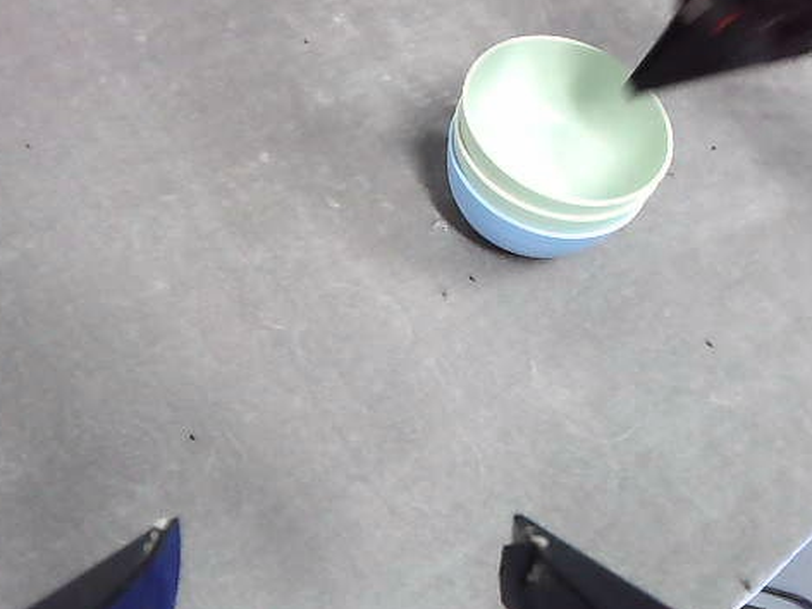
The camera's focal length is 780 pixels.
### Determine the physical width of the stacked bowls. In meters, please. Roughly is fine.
0.14

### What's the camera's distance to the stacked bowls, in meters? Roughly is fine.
0.55

